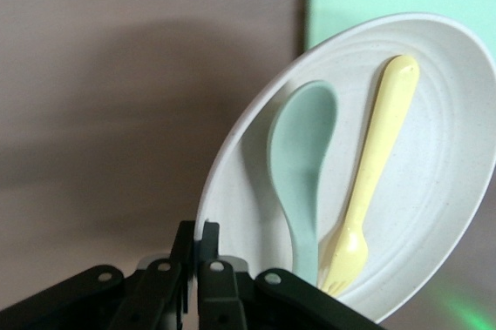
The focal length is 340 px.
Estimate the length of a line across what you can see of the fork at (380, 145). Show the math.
Actual size: about 14.9 cm
Edge pixels: (338, 294), (406, 55)
Size in the image = sqrt((406 - 338)^2 + (294 - 55)^2) = 248 px
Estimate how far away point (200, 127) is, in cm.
28.2
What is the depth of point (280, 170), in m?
0.160
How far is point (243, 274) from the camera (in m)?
0.122
